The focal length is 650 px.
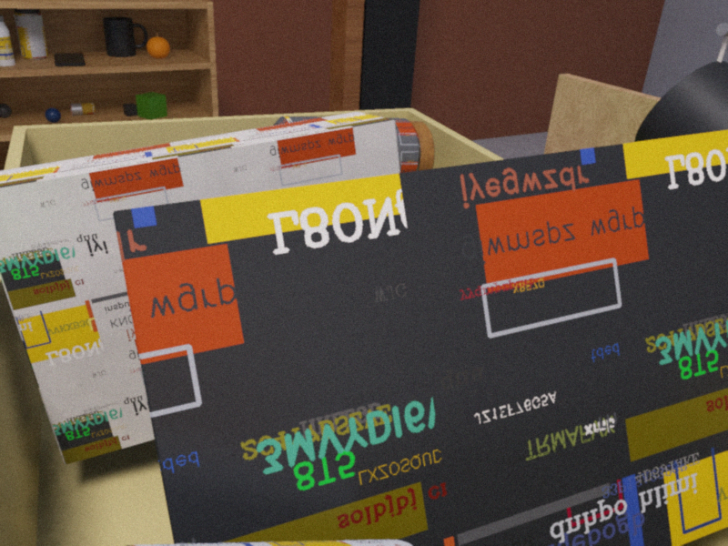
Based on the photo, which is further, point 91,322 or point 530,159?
point 91,322

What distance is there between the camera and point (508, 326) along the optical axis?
11.01 inches

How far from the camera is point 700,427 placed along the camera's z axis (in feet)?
1.040

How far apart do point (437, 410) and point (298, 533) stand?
0.241 feet

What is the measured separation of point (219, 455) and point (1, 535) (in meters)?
0.100

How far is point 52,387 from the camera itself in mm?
333

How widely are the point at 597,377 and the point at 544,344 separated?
33 millimetres

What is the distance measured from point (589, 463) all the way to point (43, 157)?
534mm

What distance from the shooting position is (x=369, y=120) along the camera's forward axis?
0.362 m

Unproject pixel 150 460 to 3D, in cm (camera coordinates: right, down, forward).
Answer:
(-12.9, 11.3, 39.0)

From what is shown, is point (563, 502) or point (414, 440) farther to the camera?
point (563, 502)

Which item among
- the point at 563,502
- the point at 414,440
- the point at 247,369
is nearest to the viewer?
the point at 247,369

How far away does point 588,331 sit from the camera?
0.964 ft

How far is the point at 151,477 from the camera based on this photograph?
1.242 ft

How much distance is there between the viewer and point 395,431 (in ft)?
0.863

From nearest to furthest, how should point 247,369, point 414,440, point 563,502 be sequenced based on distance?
point 247,369 → point 414,440 → point 563,502

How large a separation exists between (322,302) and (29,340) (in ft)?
0.551

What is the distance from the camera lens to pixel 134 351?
34.2 cm

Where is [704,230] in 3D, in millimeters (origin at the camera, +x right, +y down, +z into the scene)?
(166, -21, 315)

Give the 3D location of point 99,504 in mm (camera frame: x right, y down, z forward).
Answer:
(-147, 129, 359)

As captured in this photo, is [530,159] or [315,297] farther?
[530,159]

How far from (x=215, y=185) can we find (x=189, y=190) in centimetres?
1.3

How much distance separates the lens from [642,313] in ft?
0.996
